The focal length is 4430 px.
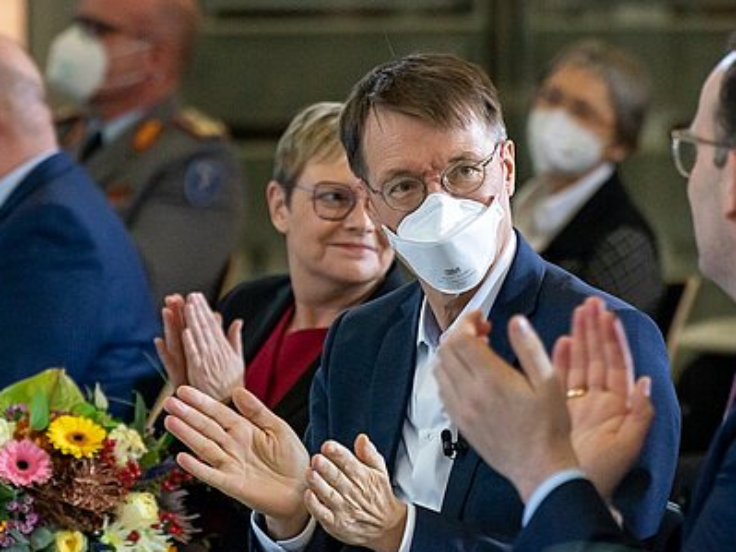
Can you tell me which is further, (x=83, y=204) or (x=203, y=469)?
(x=83, y=204)

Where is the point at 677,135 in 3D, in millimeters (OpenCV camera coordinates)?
(355, -161, 5076)

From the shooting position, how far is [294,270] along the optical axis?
25.0 feet

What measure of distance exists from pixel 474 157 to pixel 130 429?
1.24m

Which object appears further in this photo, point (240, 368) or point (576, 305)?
point (240, 368)

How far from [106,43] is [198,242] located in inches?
66.4

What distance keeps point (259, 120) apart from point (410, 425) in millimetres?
8923

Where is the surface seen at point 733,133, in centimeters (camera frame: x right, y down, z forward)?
(39, -15, 476)

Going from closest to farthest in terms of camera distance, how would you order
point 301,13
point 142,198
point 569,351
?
point 569,351, point 142,198, point 301,13

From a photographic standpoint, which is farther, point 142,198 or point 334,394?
point 142,198

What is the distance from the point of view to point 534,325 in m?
5.93

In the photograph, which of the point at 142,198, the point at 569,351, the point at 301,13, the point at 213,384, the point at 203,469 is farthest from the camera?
the point at 301,13

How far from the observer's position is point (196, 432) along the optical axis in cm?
594

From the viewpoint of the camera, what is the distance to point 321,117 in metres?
7.70

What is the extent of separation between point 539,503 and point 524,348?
0.17 meters

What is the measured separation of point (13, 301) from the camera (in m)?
8.29

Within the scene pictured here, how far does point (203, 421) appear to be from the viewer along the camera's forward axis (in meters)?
5.95

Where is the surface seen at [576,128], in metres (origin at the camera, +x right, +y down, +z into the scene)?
(0.53, -0.38, 11.32)

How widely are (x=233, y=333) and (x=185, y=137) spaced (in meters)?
4.02

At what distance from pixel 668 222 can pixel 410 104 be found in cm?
878

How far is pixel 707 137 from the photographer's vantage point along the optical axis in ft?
15.9

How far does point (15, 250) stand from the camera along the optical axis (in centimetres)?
839

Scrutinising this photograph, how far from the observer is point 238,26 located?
14.9 meters
